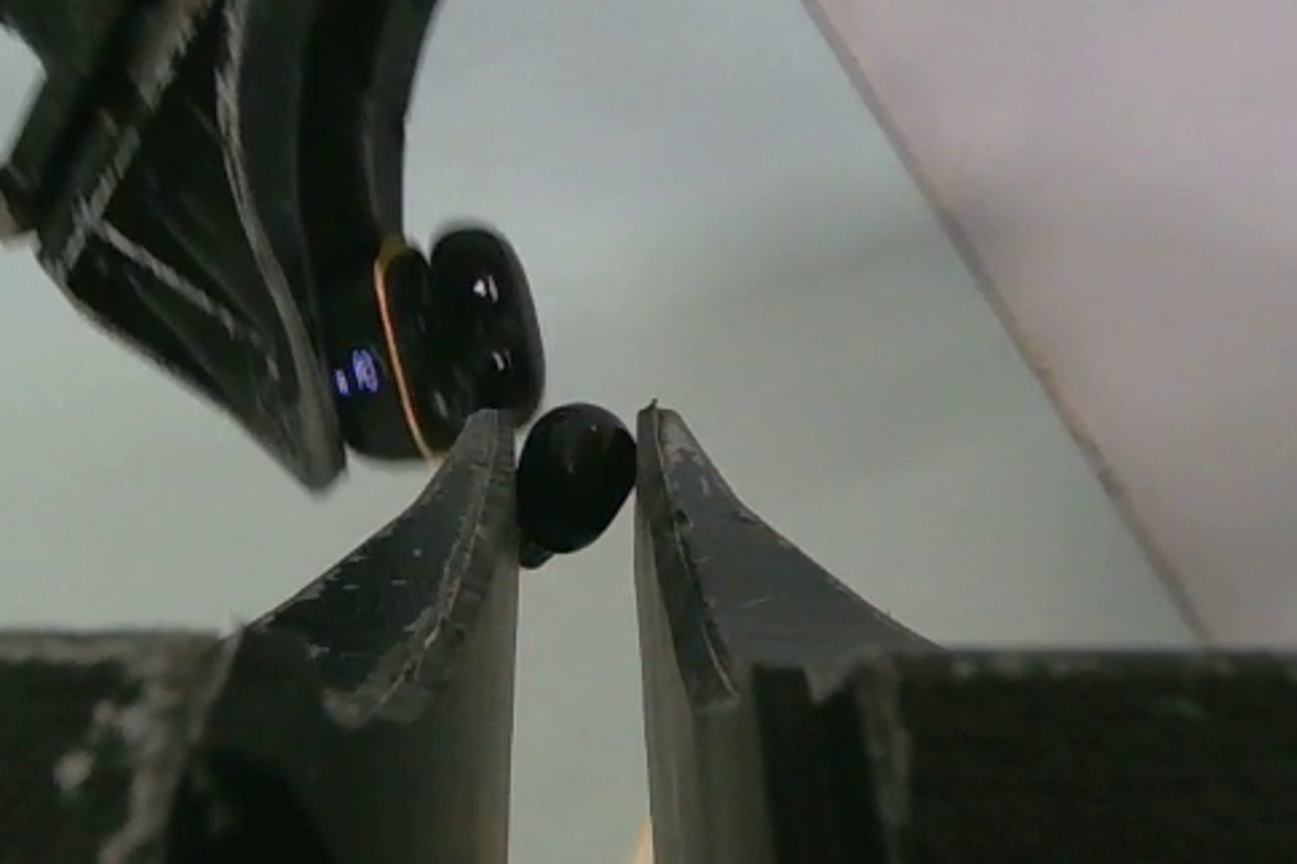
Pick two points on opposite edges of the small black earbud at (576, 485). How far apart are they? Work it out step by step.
Actual size ≈ 1.8 cm
Endpoints: (576, 405), (576, 549)
Size in pixels = 549 - 405 = 144 px
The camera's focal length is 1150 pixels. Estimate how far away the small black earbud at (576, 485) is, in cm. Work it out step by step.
Distance from the camera = focal length · actual size / size in pixels = 1150 · 1.8 / 144 = 14.4 cm
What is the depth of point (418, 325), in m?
0.261
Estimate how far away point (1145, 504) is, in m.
0.675
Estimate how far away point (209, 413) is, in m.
0.541
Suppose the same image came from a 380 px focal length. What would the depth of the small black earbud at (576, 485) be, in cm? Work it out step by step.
Distance from the camera = focal length · actual size / size in pixels = 380 · 1.8 / 144 = 4.8 cm
